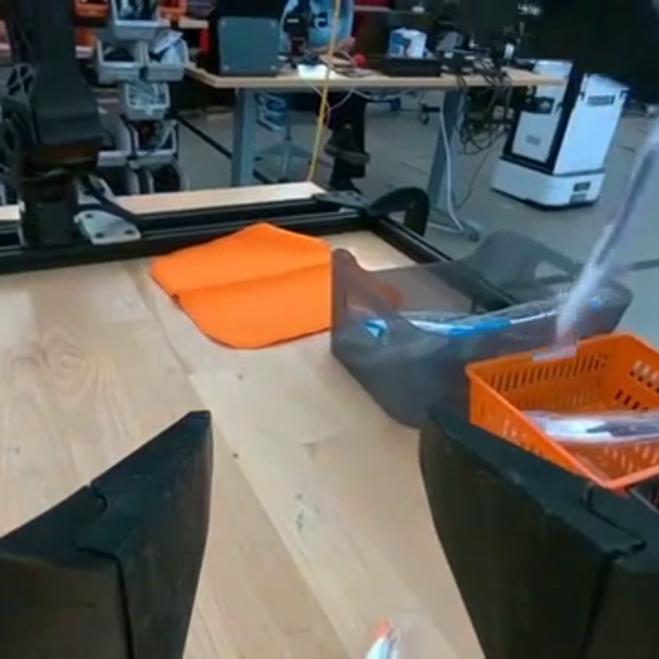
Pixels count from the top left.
<question>What is the forward (approach-axis) distance from the jaw tips to the orange basket @ 617,376? Answer in cm. Don't use digits.</question>
<answer>twenty-nine centimetres</answer>
<question>Is the orange basket @ 617,376 on the gripper's right or left side?</question>
<answer>right</answer>
